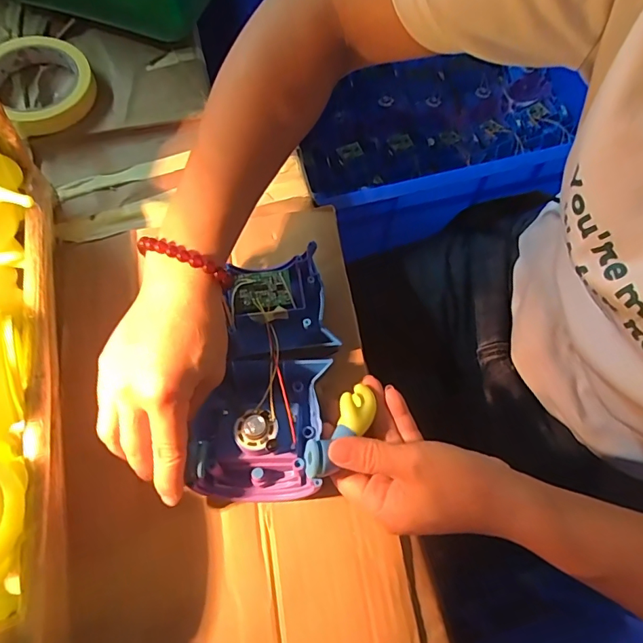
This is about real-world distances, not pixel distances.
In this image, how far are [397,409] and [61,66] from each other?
45.9 centimetres

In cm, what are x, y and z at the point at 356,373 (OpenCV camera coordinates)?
(2.6, 3.8, 34.0)

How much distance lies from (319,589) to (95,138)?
41.6 cm

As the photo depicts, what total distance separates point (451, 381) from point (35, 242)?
0.420m

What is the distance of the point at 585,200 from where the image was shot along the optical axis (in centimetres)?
26.6

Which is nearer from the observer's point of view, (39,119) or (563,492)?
(563,492)

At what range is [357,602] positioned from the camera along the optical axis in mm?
284

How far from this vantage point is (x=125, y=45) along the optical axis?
1.516ft

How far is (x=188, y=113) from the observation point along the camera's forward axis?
0.438 m

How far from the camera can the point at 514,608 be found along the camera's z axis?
558 millimetres

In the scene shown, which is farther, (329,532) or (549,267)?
(549,267)

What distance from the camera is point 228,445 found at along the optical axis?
300 millimetres

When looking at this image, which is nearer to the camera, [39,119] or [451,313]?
[39,119]

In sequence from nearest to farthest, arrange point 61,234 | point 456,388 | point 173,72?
1. point 61,234
2. point 173,72
3. point 456,388

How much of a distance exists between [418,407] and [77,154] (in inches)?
17.12

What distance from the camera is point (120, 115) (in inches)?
16.82

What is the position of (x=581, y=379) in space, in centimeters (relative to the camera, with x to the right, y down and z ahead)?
(22.4, 5.0, 39.6)

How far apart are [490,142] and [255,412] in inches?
29.61

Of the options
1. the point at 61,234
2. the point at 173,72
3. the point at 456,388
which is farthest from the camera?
the point at 456,388

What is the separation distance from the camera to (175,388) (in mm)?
248

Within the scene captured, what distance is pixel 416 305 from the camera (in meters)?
0.548

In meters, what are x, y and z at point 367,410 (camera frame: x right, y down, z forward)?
(0.030, 0.059, 0.303)

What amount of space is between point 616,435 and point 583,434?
0.024 metres
